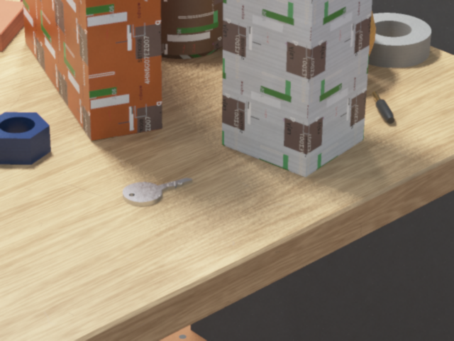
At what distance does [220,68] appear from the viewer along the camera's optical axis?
114.6cm

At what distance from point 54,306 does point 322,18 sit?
9.96 inches

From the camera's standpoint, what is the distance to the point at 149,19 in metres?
1.013

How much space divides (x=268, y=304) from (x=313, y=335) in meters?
0.086

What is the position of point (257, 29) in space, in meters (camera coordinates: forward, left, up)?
(0.976, -0.020, 0.092)

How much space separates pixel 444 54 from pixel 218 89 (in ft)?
0.619

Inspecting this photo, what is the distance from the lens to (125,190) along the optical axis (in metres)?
0.976

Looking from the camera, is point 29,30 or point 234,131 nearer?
point 234,131

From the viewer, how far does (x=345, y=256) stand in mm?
1850

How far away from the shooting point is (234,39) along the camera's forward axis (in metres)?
0.992

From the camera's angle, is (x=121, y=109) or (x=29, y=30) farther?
(x=29, y=30)

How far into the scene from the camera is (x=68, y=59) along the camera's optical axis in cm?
106.1

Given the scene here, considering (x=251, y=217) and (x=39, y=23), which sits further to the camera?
(x=39, y=23)

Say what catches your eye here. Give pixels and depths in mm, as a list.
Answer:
- key (149,192): 975 mm
- plug (383,109): 1073 mm

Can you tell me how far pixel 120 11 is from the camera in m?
1.002

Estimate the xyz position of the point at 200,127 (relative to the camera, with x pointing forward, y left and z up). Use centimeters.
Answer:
(106.1, 1.9, 3.1)

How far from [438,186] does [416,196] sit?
2.3cm

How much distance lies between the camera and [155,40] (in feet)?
3.355
